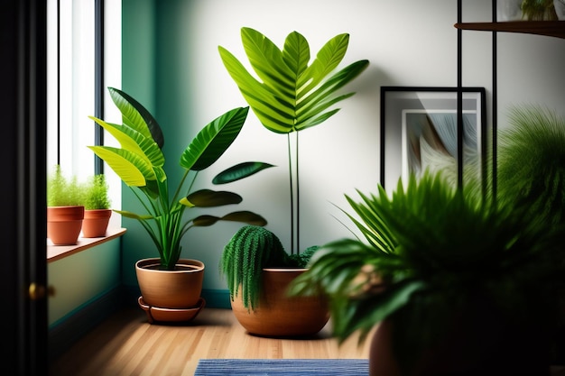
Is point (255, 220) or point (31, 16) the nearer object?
point (31, 16)

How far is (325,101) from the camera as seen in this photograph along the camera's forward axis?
11.3 ft

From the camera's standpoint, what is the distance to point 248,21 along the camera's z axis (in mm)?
3480

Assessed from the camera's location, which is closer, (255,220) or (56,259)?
(56,259)

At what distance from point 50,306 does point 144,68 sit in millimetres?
1566

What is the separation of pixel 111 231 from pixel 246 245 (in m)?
0.85

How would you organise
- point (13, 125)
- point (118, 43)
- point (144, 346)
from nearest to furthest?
1. point (13, 125)
2. point (144, 346)
3. point (118, 43)

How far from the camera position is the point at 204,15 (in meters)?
3.50

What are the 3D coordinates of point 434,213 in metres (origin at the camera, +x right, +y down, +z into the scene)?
(0.28, 0.05, 1.03)

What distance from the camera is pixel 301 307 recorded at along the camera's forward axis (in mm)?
2762

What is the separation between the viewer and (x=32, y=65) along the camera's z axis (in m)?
1.12

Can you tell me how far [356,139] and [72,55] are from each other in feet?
5.47

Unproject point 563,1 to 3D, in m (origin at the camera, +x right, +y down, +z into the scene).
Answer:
(1.07, -0.71, 2.15)

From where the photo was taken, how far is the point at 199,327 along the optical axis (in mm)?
2977

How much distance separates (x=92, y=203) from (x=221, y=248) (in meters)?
0.95

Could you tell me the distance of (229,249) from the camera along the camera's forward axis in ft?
9.06

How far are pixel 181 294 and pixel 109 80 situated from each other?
52.0 inches

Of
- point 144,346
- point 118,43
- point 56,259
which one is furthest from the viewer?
point 118,43

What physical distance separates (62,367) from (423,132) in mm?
2345

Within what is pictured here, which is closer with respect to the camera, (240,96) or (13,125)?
(13,125)

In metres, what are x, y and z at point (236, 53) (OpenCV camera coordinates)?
(-0.29, -0.83, 3.48)

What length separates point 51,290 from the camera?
116 cm

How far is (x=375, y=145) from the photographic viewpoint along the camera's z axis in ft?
11.3
